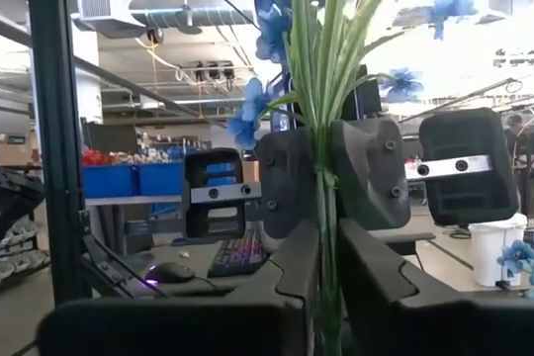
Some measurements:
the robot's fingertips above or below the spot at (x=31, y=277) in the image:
Above
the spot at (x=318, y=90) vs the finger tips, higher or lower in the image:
Higher
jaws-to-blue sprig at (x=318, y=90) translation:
Left: 0.3 centimetres, up: 4.5 centimetres and forward: 2.9 centimetres
